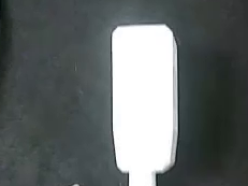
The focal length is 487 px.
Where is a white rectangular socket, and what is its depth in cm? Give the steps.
Location: (143, 99)
Edges: (113, 108), (177, 108)
Apparent span = 177 - 113 = 64 px
Real span ≈ 2.2 cm
Distance from the camera = focal length * real span / apparent span = 487 * 2.2 / 64 = 16.7 cm
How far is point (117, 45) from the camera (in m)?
0.170
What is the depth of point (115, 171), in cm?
19.3
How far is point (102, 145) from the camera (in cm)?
19.6
